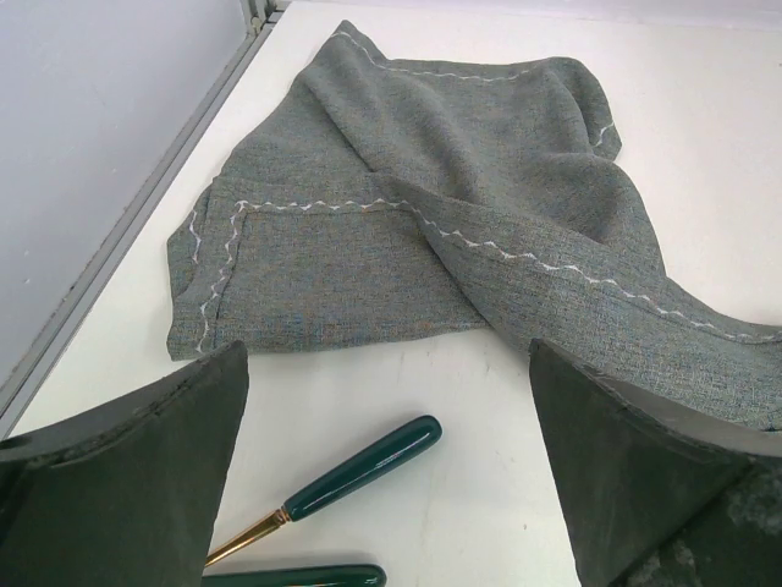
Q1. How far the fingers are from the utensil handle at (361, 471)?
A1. Approximately 100 millimetres.

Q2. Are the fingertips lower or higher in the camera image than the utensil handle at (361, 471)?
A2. Higher.

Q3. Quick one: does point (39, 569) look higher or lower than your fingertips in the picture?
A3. Lower.

